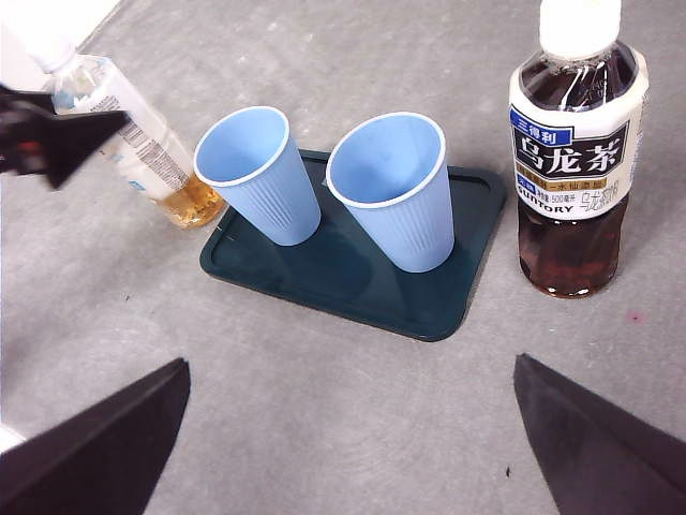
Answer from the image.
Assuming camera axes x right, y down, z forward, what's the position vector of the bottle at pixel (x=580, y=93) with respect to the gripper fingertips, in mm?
(100, -101, 91)
